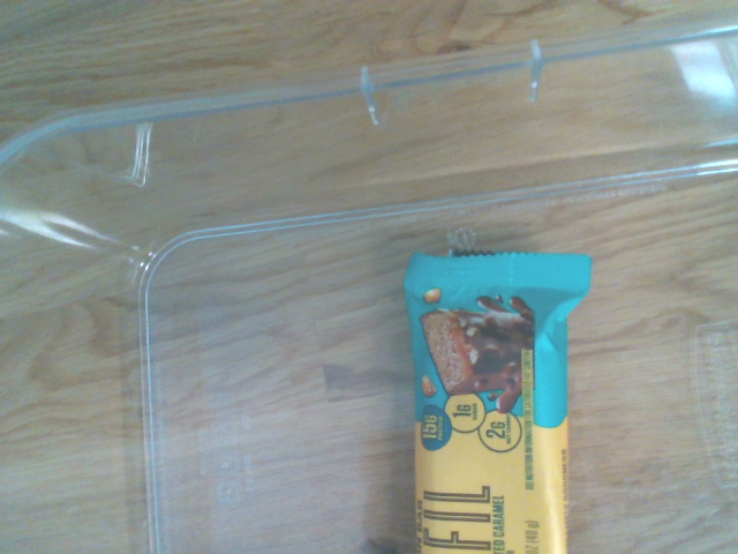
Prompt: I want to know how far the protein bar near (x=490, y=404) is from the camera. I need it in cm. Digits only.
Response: 21.7

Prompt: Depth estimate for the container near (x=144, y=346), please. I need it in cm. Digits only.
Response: 25.3

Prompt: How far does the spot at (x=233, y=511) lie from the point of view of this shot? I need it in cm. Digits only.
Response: 24.2

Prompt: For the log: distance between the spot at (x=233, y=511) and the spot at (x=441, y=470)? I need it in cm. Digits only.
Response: 7.7

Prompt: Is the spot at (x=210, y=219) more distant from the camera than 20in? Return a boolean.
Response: False

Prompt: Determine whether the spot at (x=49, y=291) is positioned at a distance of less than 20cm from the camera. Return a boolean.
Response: False

